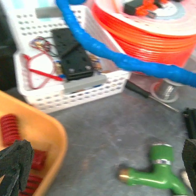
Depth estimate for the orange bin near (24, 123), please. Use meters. 0.306 meters
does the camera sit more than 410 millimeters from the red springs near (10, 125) no
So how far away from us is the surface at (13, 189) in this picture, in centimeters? 8.3 centimeters
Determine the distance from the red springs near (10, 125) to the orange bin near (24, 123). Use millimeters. 28 millimeters
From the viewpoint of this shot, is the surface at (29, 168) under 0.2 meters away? yes
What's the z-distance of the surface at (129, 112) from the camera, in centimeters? 34.3 centimeters
